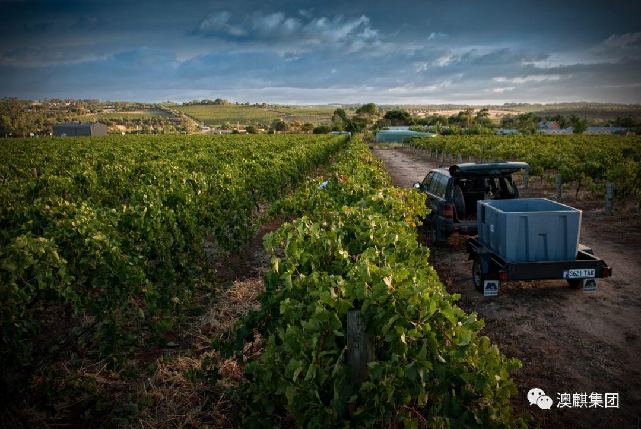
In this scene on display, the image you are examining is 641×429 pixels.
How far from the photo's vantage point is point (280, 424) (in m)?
3.57

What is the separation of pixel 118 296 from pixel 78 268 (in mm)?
534

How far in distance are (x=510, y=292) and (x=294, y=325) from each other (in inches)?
201

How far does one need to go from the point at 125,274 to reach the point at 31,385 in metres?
1.34

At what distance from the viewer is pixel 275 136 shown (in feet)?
202

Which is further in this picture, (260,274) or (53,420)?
(260,274)

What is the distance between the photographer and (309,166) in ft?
64.1

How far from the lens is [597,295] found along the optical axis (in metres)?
6.27

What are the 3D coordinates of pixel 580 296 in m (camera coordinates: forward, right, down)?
(6.20, 4.18, 1.32)

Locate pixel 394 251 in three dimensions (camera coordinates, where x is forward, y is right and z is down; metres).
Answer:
(3.84, 0.74, 0.37)

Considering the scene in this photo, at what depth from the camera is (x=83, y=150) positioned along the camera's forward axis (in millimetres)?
28047

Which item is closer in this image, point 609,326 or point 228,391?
point 228,391

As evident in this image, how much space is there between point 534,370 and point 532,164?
645 inches

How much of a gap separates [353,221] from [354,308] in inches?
73.7

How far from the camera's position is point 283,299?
125 inches

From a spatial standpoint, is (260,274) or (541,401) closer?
(541,401)

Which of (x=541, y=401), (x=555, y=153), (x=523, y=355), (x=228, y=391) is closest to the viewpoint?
(x=228, y=391)

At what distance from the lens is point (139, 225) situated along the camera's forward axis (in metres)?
5.26

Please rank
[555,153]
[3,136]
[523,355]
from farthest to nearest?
[3,136] → [555,153] → [523,355]

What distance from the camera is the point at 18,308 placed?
136 inches

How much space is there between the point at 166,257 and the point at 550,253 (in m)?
5.80

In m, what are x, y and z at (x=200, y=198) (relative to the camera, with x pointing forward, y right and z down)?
(7.40, -2.31, -0.30)

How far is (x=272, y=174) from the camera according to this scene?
12594 mm
